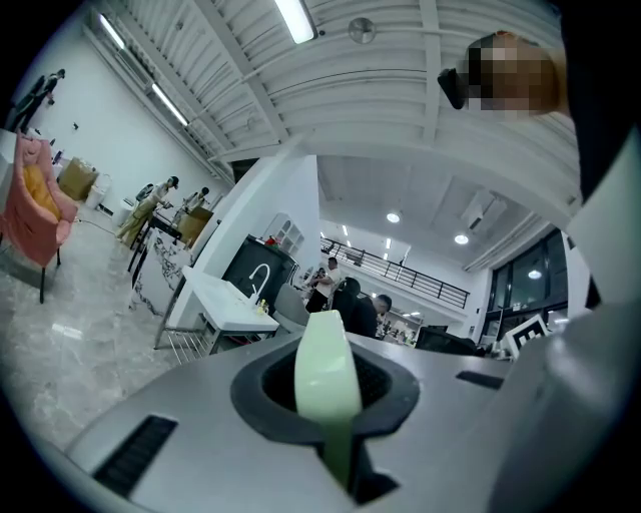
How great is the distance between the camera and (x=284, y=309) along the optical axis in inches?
50.37

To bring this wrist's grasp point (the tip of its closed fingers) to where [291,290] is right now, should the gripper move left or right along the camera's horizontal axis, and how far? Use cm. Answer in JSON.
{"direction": "left", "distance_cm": 24.5}

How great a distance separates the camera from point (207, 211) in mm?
1970

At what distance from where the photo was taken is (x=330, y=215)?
7.708 metres

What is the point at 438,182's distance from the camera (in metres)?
3.874

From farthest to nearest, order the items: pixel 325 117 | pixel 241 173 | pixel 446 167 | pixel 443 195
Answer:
pixel 443 195
pixel 241 173
pixel 325 117
pixel 446 167

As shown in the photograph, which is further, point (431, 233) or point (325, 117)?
point (431, 233)

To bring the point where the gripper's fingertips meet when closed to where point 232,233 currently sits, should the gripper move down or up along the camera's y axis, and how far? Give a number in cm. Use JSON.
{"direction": "up", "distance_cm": 28.6}

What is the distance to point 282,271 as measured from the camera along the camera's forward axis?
155.7 centimetres

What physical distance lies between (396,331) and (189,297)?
138.67 inches

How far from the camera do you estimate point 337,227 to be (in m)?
7.894

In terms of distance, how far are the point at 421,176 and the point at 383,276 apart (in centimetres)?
402.1

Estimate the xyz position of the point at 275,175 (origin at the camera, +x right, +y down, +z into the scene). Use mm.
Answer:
(-503, -940, 1599)

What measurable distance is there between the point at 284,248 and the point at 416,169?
468.7 cm

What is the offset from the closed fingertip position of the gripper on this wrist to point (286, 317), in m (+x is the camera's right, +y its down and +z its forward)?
(-0.294, 0.481, 1.156)

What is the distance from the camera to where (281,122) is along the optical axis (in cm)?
172.4

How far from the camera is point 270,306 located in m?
1.518

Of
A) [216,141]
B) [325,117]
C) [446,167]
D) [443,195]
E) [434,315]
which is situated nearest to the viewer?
[446,167]

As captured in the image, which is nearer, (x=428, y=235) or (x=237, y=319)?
(x=237, y=319)

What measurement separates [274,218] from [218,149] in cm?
235.5

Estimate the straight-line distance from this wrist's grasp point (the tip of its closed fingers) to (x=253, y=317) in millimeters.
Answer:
979

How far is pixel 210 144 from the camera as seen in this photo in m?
2.715

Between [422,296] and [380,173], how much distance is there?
4.947 metres

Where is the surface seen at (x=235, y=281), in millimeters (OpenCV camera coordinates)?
(-867, 254, 1447)

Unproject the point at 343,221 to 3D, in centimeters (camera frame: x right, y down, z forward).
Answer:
(118.8, -174.9, 742.8)

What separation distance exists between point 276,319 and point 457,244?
744.1 centimetres
